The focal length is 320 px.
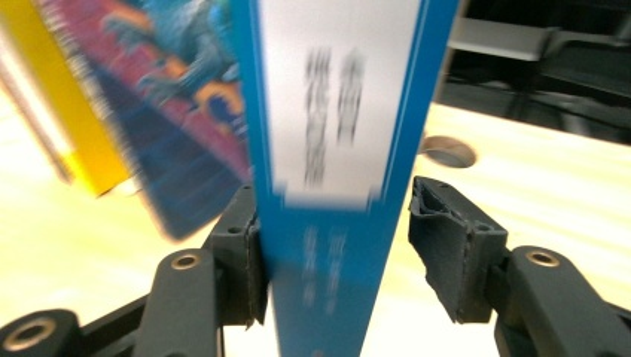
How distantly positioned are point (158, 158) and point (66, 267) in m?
0.09

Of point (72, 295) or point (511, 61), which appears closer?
point (72, 295)

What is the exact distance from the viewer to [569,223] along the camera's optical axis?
0.737 ft

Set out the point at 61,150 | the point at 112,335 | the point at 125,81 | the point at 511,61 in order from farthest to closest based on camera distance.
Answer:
the point at 511,61 > the point at 61,150 > the point at 125,81 > the point at 112,335

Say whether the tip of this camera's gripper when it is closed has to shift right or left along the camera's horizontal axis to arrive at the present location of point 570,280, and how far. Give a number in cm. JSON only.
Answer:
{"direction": "right", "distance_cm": 3.8}

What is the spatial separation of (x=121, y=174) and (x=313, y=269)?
0.713 feet

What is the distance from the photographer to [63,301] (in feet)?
0.56

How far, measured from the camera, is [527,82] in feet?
3.73

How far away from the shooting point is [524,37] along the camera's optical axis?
1.53 metres

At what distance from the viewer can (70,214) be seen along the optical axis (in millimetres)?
217

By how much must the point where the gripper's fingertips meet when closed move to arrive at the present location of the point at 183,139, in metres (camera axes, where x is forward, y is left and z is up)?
(0.076, 0.085, 0.030)

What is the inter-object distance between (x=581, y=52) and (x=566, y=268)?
1.51 metres

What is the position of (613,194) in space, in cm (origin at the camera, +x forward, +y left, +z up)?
(25.0, -23.2, -1.2)

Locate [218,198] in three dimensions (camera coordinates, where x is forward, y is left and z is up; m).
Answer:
(0.216, 0.065, -0.013)

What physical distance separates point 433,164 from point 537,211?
0.08 metres

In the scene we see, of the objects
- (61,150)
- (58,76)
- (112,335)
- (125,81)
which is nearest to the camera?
(112,335)

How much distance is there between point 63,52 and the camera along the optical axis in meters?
0.18

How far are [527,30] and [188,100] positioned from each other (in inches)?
72.69

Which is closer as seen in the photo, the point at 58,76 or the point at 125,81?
the point at 125,81

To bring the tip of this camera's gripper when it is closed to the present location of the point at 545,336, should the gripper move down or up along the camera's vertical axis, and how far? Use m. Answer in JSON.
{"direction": "down", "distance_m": 0.018}

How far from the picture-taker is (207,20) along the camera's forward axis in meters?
0.18

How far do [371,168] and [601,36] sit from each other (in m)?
1.91

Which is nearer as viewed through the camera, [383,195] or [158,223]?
[383,195]

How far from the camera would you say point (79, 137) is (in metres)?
0.20

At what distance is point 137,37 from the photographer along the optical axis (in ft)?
0.52

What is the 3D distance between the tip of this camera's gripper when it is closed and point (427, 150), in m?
0.20

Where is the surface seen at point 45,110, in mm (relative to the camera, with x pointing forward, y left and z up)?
(182, 153, 38)
